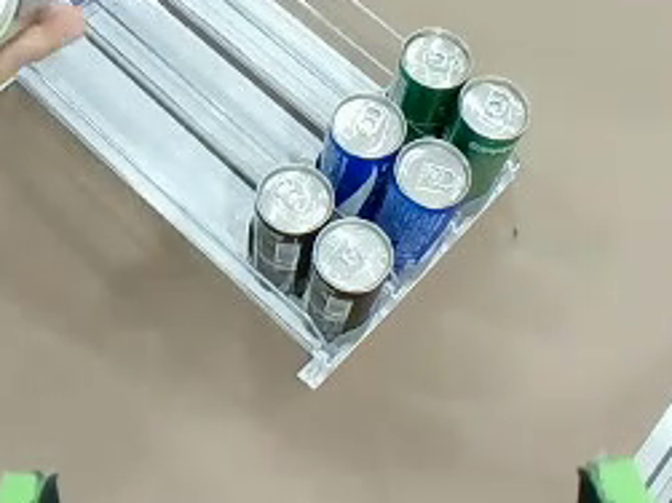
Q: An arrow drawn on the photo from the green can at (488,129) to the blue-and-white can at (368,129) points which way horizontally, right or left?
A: Left
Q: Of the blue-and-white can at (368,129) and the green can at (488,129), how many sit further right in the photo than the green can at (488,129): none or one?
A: None
